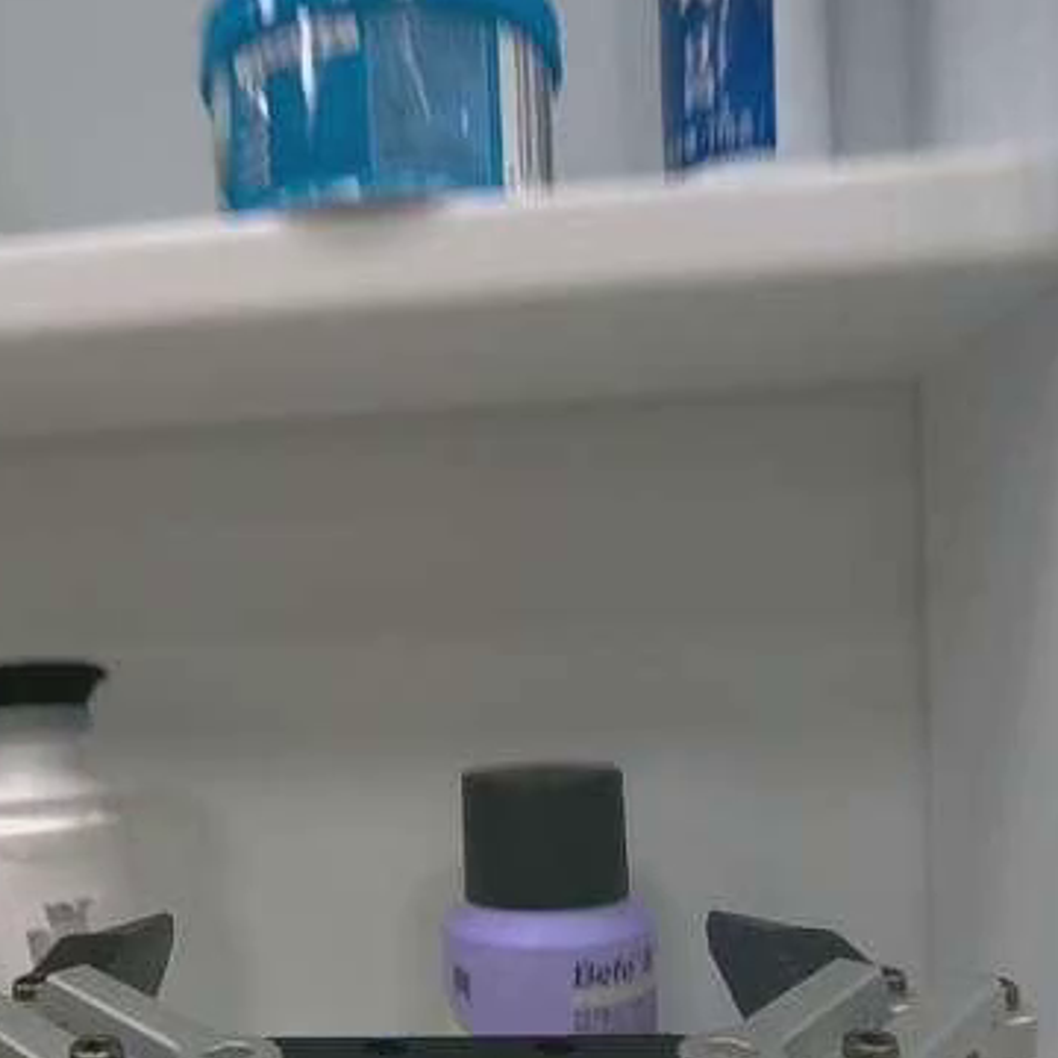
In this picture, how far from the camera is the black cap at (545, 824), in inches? 9 inches
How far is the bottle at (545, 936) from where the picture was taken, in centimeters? 22 centimeters
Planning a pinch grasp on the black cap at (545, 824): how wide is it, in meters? 0.03 meters
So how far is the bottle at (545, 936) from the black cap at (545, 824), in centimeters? 2 centimeters
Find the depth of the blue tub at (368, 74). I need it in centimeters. 19 centimeters
